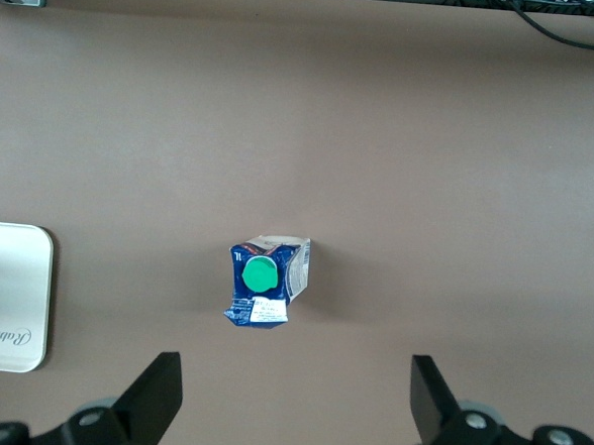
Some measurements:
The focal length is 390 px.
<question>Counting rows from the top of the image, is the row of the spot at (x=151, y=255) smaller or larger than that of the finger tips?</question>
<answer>smaller</answer>
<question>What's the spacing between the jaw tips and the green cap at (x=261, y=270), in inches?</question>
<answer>8.3</answer>
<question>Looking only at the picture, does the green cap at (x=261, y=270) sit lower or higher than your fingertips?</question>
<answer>higher</answer>
